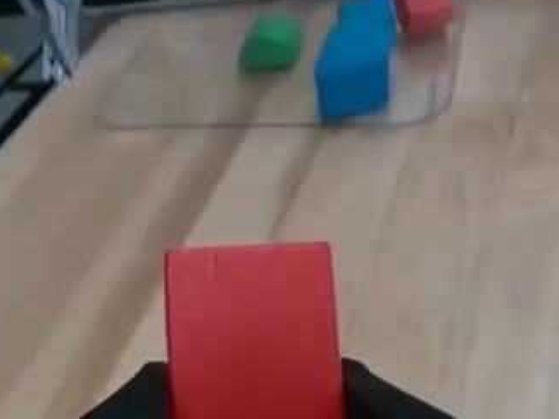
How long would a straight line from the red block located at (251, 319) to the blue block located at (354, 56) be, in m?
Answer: 0.251 m
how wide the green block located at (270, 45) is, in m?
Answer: 0.037 m
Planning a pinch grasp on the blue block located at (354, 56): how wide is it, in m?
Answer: 0.039 m
